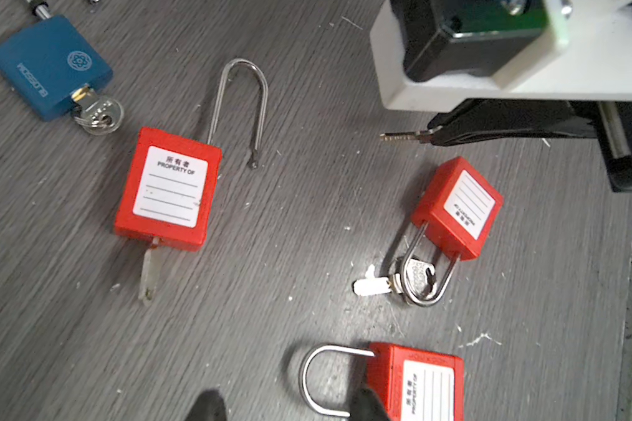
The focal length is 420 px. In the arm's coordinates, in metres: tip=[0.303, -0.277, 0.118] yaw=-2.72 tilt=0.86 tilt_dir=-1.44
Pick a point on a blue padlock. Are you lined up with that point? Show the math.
Blue padlock: at (52, 73)
Going straight down, the gripper lands at: (205, 378)
Error right in the picture ~ -0.079 m
Error up in the picture ~ 0.122 m
Picture right, in the arm's axes = (cos(yaw), sin(yaw)) = (cos(-2.72), sin(-2.72)) = (-0.912, -0.409)
Picture up, in the arm's axes = (-sin(yaw), cos(yaw)) = (0.409, -0.912)
Move = error right * picture right + error up * picture up = -0.079 * (-0.912, -0.409) + 0.122 * (0.409, -0.912) = (0.122, -0.079) m
Goal = tip + move = (0.303, -0.277) + (0.122, -0.079) = (0.425, -0.356) m
Length of the move = sqrt(0.122**2 + (-0.079)**2) = 0.145 m
Lined up (within 0.02 m)? 0.145 >= 0.02, so no
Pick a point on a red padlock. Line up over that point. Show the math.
Red padlock: at (169, 189)
Going straight down, the gripper lands at: (205, 378)
Error right in the picture ~ -0.023 m
Error up in the picture ~ 0.075 m
Picture right, in the arm's axes = (cos(yaw), sin(yaw)) = (cos(-2.72), sin(-2.72)) = (-0.912, -0.409)
Picture up, in the arm's axes = (-sin(yaw), cos(yaw)) = (0.409, -0.912)
Move = error right * picture right + error up * picture up = -0.023 * (-0.912, -0.409) + 0.075 * (0.409, -0.912) = (0.052, -0.059) m
Goal = tip + move = (0.303, -0.277) + (0.052, -0.059) = (0.355, -0.336) m
Length of the move = sqrt(0.052**2 + (-0.059)**2) = 0.079 m
Already lined up (within 0.02 m)? 0.079 >= 0.02, so no
